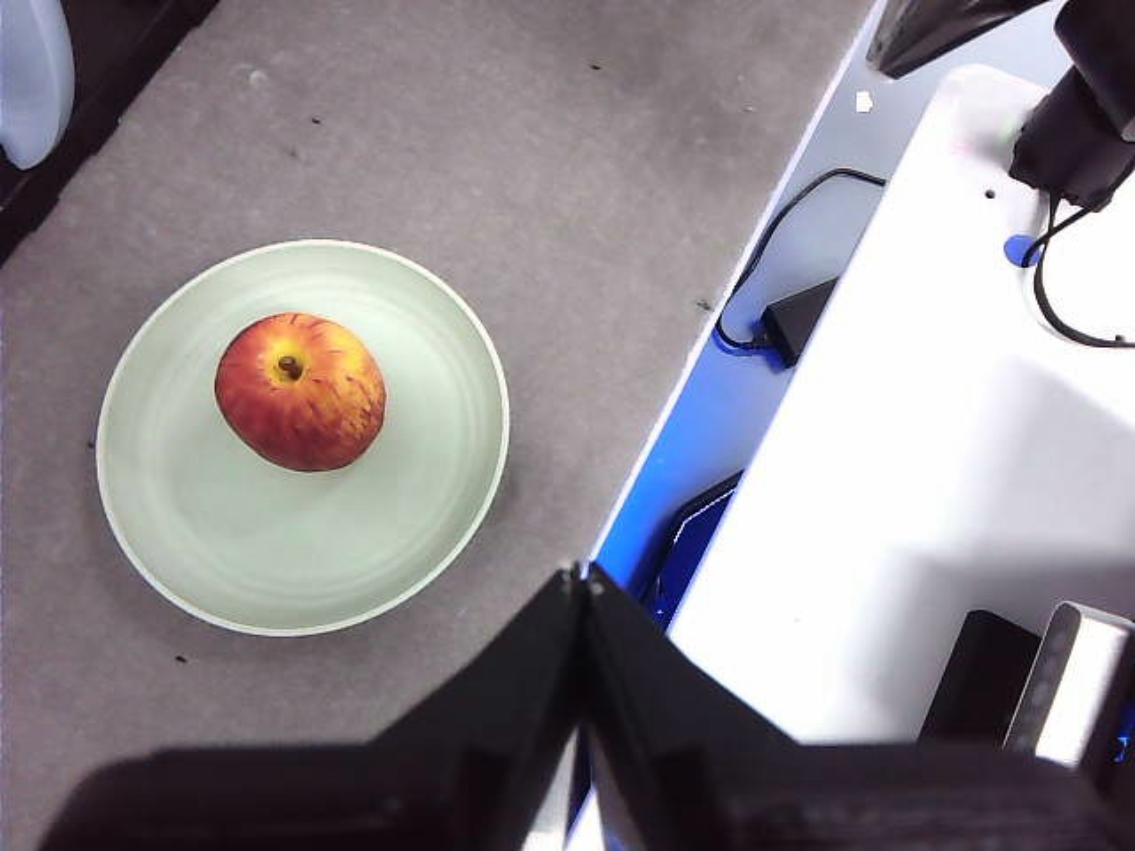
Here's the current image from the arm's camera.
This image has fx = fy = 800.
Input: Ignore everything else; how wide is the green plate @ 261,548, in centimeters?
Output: The width of the green plate @ 261,548 is 19.8 cm.
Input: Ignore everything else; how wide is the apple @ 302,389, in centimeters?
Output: The width of the apple @ 302,389 is 7.7 cm.
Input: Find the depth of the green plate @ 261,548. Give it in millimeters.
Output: The camera sees the green plate @ 261,548 at a depth of 399 mm.
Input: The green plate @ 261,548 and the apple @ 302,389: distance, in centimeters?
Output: Measured point to point, the green plate @ 261,548 and the apple @ 302,389 are 9.2 cm apart.
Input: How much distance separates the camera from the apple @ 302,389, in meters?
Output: The depth of the apple @ 302,389 is 0.361 m.
